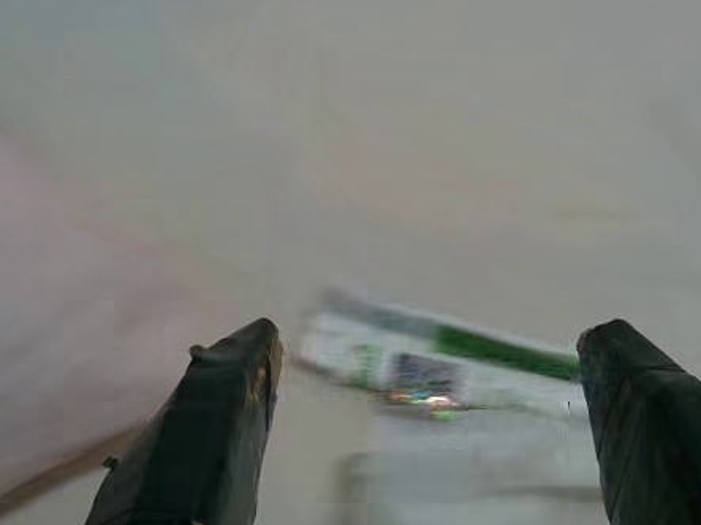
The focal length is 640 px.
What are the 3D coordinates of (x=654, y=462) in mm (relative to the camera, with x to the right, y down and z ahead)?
(37, 24, 76)

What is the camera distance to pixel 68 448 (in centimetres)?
19.1

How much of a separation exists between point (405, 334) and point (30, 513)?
132 millimetres

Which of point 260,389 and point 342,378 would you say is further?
point 342,378

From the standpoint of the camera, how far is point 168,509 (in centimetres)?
6.4

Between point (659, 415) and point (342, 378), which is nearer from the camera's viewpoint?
point (659, 415)

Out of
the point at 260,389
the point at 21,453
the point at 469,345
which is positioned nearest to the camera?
the point at 260,389

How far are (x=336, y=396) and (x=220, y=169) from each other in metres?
0.140

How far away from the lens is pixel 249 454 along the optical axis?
0.267 ft

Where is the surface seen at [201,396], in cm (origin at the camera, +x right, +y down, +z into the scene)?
(-1.8, 1.6, 7.7)

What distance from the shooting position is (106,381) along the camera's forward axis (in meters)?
0.208

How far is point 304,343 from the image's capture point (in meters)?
0.232

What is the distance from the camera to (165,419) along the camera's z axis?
7.4cm

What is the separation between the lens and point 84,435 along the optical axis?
0.636ft

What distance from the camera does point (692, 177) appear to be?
384mm

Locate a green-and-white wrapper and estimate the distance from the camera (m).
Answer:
(439,362), 0.232 m

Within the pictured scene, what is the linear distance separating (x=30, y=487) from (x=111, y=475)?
13.4 cm
